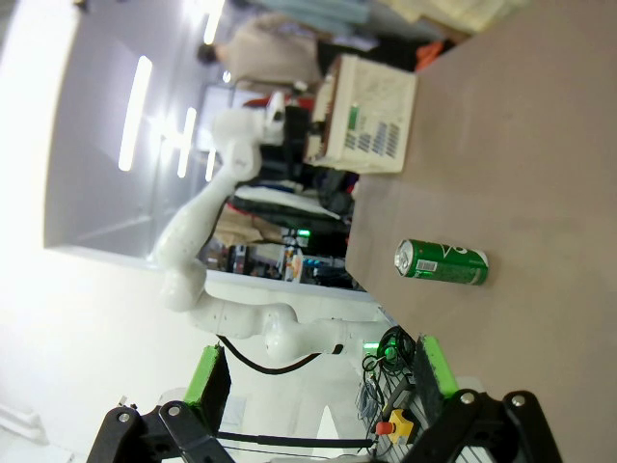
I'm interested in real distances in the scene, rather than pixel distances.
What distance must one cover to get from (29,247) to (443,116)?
7.303ft

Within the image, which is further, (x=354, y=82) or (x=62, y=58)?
(x=62, y=58)

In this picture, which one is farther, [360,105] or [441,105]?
[360,105]

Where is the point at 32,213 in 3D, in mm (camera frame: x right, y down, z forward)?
(-1670, -153, 1605)

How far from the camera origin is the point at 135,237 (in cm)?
327.4

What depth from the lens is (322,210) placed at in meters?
2.01

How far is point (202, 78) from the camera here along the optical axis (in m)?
3.67

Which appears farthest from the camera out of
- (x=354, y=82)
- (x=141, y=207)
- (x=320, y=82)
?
(x=141, y=207)

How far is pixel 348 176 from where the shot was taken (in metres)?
1.98

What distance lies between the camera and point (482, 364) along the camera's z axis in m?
0.42

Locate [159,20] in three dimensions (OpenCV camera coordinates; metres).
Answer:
(-1.498, -2.131, 2.719)

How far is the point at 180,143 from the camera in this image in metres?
4.04

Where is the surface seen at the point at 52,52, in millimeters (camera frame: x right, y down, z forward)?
(-1555, -1114, 1451)

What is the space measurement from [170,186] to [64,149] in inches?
76.37

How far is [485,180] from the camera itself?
48.6 centimetres

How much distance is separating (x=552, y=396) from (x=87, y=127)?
2.98 m

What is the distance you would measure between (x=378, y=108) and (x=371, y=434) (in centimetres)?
88.3

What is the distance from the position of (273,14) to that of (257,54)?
344 millimetres

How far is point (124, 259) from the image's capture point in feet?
6.06

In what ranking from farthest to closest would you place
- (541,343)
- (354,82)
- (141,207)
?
(141,207), (354,82), (541,343)

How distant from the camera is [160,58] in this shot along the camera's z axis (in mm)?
2994

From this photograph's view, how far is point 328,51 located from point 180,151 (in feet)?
8.13

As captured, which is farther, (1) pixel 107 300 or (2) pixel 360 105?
(1) pixel 107 300
